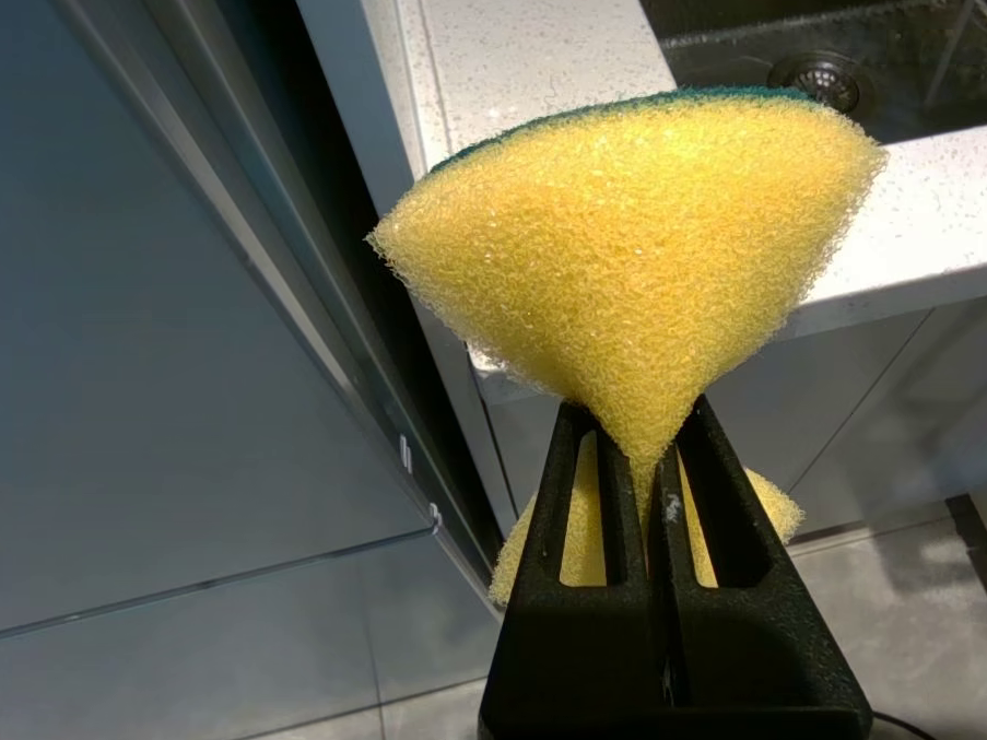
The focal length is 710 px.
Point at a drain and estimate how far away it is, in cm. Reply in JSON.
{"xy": [821, 74], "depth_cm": 79.6}
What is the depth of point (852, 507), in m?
0.91
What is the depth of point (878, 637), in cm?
105.9
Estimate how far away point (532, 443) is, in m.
0.49
